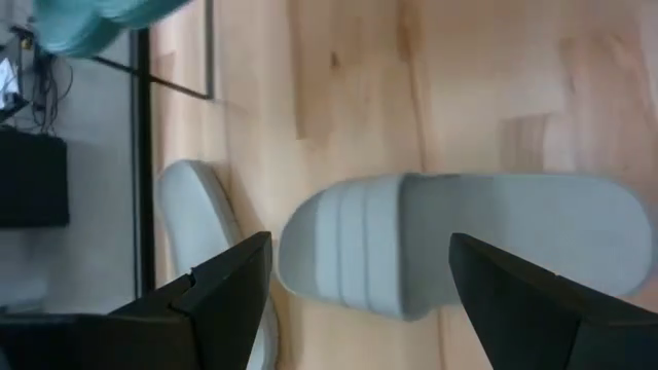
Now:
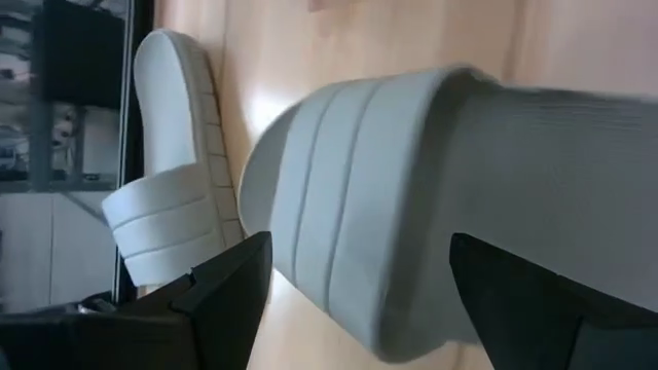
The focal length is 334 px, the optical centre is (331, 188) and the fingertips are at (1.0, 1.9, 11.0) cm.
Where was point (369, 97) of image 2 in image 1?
[366, 188]
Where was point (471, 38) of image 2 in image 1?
[401, 152]
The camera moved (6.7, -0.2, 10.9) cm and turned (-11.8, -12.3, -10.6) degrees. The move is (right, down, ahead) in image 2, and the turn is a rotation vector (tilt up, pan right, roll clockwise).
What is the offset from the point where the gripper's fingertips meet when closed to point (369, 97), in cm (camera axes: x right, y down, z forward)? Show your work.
Match in image 1: (366, 188)
Lens distortion: small
Without the rotation = (366, 188) rotated by (11.8, 12.3, 10.6) degrees = (449, 131)
Parallax in x = 449 - 369 = 80 px
Pixels from centre = 449 - 331 = 118 px
Depth = (focal length · move right - pixels from centre · move ahead) / parallax = (334 · 6.7 - 118 · 10.9) / 80 = (2237.8 - 1286.2) / 80 = 951.6 / 80 = 11.9 cm
Right of the camera = (x - centre x) · depth / focal length = (369 - 331) · 11.9 / 334 = 1.4 cm
Down from the camera = (y - centre y) · depth / focal length = (97 - 188) · 11.9 / 334 = -3.2 cm
From the fingertips = (right, down, depth) - fingertips = (1.4, -3.2, 11.9) - (1.0, 1.9, 11.0) = (0.4, -5.1, 0.9) cm
Between the fingers? no
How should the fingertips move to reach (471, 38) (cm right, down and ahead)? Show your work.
Match in image 1: (401, 152)
Lens distortion: small
Without the rotation = (401, 152) rotated by (11.8, 12.3, 10.6) degrees = (499, 97)
Parallax in y = 97 - 38 = 59 px
Pixels from centre = 97 - 188 = -91 px
Depth = (focal length · move down - pixels from centre · move ahead) / parallax = (334 · (-0.2) - (-91) · 10.9) / 59 = (-66.8 - (-991.9)) / 59 = 925.1 / 59 = 15.7 cm
Right of the camera = (x - centre x) · depth / focal length = (471 - 331) · 15.7 / 334 = 6.6 cm
Down from the camera = (y - centre y) · depth / focal length = (38 - 188) · 15.7 / 334 = -7.1 cm
From the fingertips = (right, down, depth) - fingertips = (6.6, -7.1, 15.7) - (1.0, 1.9, 11.0) = (5.6, -9.0, 4.7) cm
Between the fingers? no
